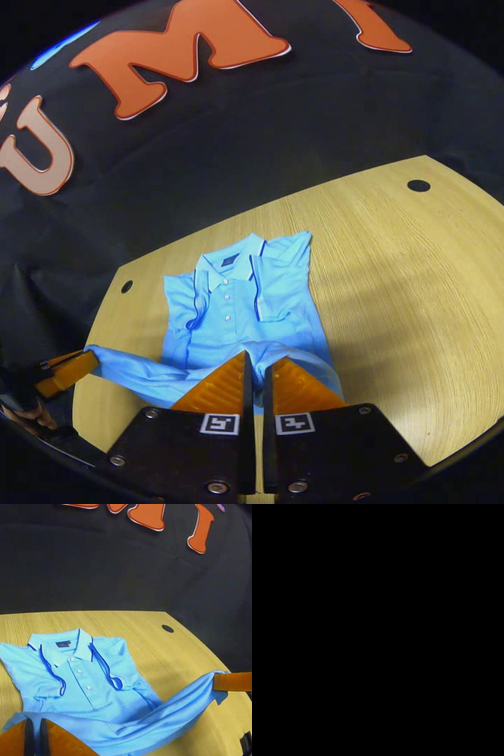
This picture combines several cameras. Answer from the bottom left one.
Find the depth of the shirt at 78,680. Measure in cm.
About 35.4 cm.
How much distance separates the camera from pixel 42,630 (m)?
About 0.474 m from the camera.
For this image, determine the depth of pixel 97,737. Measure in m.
0.157 m from the camera.
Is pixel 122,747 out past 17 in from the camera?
Nope
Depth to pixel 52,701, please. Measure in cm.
Pixel 52,701 sits about 28.2 cm away.
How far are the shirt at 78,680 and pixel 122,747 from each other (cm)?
About 21.4 cm, straight-line.
